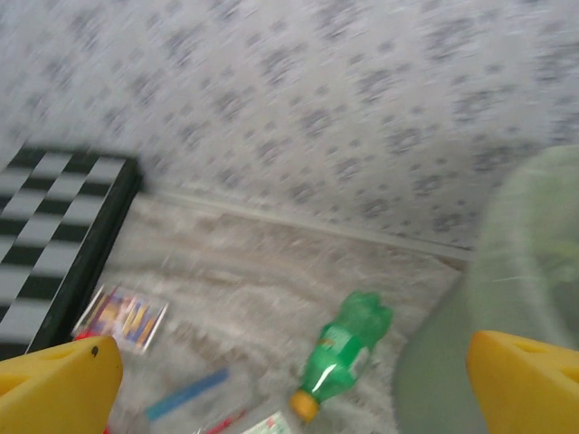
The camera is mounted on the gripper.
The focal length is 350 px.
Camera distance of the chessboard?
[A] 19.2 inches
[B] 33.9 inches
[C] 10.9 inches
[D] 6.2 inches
A

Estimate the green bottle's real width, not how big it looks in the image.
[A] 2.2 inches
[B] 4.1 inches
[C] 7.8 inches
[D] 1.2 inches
A

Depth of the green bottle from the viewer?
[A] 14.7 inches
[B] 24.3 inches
A

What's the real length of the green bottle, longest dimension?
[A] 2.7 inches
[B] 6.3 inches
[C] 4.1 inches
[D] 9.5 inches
B

